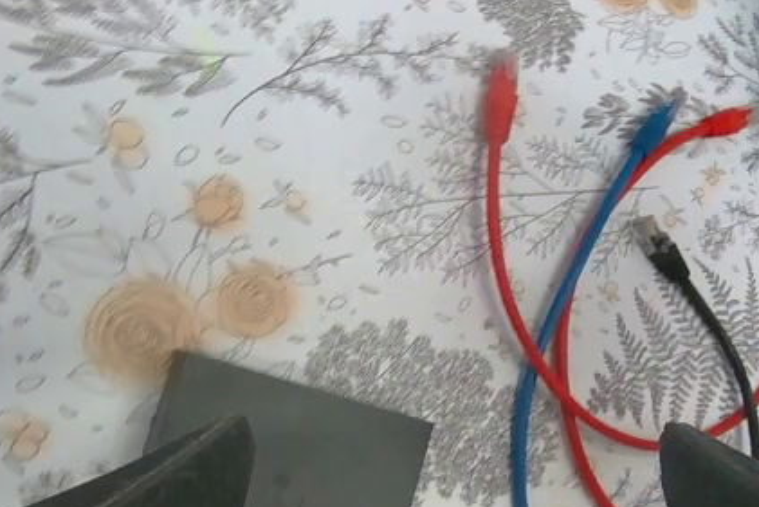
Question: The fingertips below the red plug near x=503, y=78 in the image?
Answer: yes

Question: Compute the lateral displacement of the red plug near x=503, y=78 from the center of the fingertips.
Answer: right: 20 millimeters

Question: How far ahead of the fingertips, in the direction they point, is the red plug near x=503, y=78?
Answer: 213 millimeters

